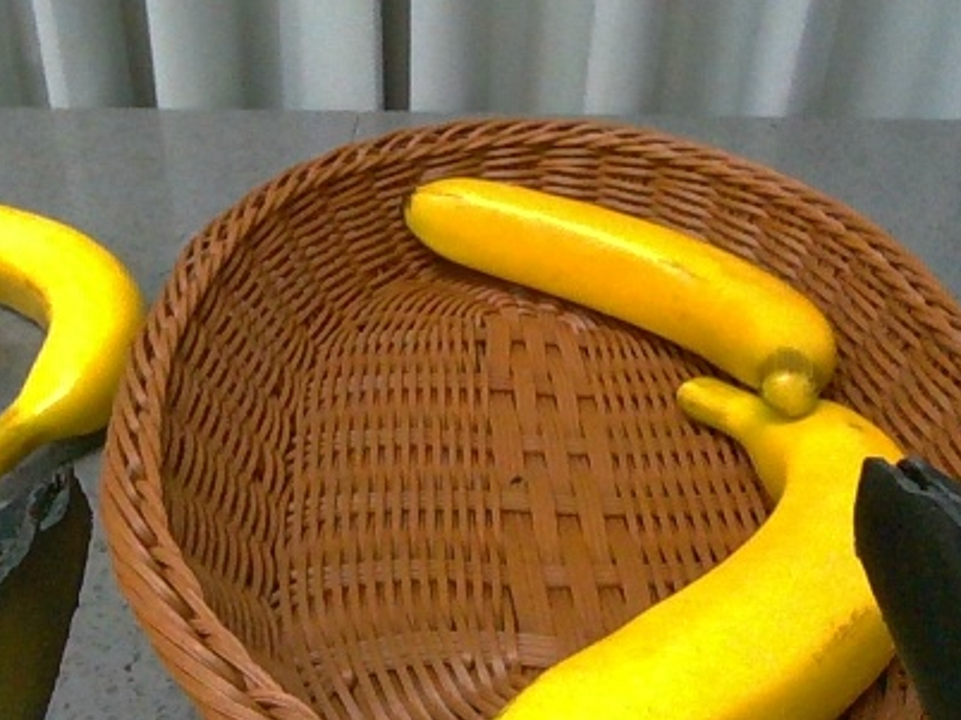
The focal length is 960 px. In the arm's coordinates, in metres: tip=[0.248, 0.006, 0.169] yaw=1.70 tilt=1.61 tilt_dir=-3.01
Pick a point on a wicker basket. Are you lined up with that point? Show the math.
Wicker basket: pixel (156, 455)
Going straight down, the gripper lands: below the picture
Error right in the picture ≈ -0.065 m
Error up in the picture ≈ 0.115 m
Picture right, in the arm's axes = (cos(yaw), sin(yaw)) = (cos(1.70), sin(1.70)) = (-0.129, 0.992)
Picture up, in the arm's axes = (-sin(yaw), cos(yaw)) = (-0.992, -0.129)
Move = error right × picture right + error up × picture up = -0.065 × (-0.129, 0.992) + 0.115 × (-0.992, -0.129) = (-0.106, -0.079) m
Goal = tip + move = (0.248, 0.006) + (-0.106, -0.079) = (0.142, -0.073) m
Distance to move = √((-0.106)² + (-0.079)²) = 0.132 m
Lined up (within 0.02 m)? 0.132 ≥ 0.02, so no
